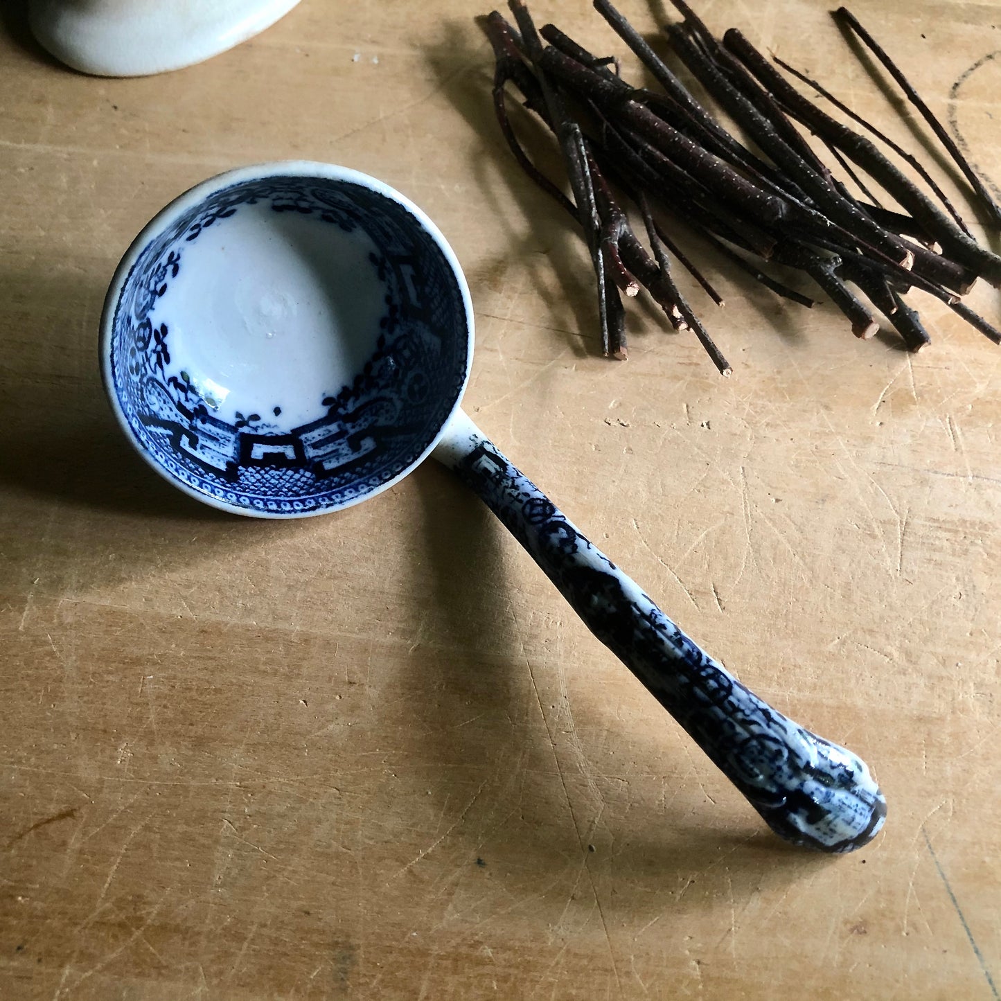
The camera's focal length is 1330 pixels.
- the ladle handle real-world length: 10 centimetres
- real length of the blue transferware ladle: 18 centimetres
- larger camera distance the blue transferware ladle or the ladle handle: the blue transferware ladle
